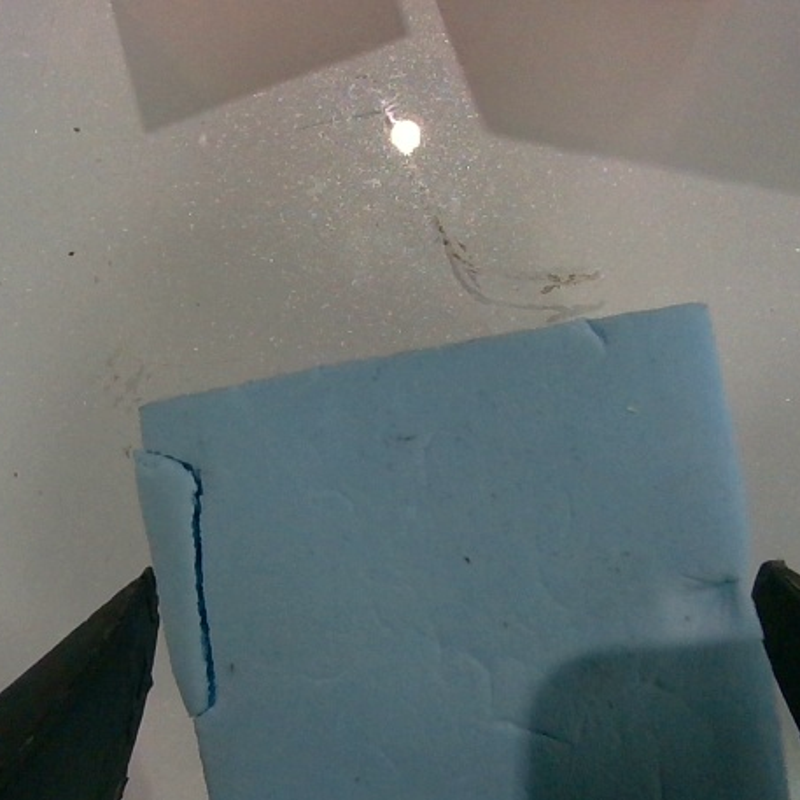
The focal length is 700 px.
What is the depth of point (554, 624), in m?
0.074
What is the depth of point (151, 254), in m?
0.154
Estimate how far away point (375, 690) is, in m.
0.075
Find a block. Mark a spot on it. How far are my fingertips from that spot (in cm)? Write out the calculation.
Where the fingertips would meet: pixel (423, 585), depth ≈ 10.0 cm
Block: pixel (459, 617), depth ≈ 7.5 cm
Ahead = object depth - fingertip depth = 7.5 - 10.0 = -2.5 cm
Right of the fingertips ≈ 0.2 cm
Down from the fingertips ≈ -0.2 cm
Distance = √(ahead² + right² + down²) = √((-2.5)² + 0.2² + (-0.2)²) = 2.5 cm
